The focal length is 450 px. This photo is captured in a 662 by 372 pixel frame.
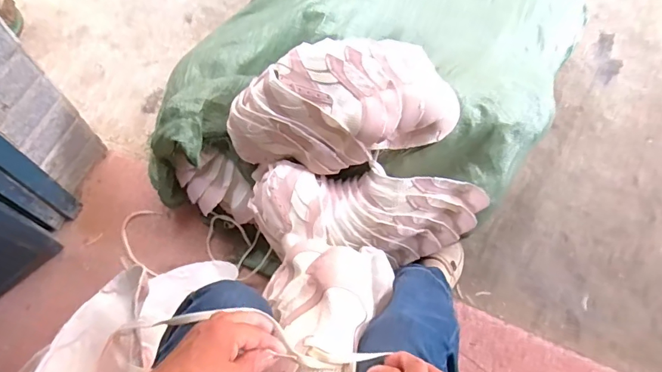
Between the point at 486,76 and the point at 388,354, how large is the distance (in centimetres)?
57.8

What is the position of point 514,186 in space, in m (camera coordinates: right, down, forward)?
(0.432, 0.002, 1.055)

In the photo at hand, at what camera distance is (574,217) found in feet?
3.434

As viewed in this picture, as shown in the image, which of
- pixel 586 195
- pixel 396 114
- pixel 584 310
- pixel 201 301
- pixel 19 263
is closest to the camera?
pixel 201 301

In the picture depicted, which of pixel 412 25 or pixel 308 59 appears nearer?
pixel 308 59

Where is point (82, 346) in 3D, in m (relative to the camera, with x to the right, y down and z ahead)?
(-0.300, 0.193, 0.541)

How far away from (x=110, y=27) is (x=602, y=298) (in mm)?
1420

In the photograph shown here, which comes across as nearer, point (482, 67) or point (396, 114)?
point (396, 114)

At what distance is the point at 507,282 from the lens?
0.957m

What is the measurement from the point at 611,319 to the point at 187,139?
2.932 ft

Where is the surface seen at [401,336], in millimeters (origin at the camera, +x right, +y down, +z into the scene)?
(72, 154, 458)

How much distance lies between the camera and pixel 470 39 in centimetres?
86.6

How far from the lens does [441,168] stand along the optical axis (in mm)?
834

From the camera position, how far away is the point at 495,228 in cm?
101.5

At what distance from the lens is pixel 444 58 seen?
2.778 ft

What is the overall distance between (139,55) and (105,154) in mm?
355

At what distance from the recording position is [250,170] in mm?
839

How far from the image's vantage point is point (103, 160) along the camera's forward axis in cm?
100.3

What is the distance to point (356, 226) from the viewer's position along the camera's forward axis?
2.449ft

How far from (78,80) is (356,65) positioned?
84.9 centimetres

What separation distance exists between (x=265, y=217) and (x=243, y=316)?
0.365 meters

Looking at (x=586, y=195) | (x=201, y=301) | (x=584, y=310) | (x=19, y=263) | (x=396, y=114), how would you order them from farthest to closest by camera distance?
1. (x=586, y=195)
2. (x=584, y=310)
3. (x=19, y=263)
4. (x=396, y=114)
5. (x=201, y=301)

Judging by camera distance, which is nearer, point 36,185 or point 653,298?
point 36,185
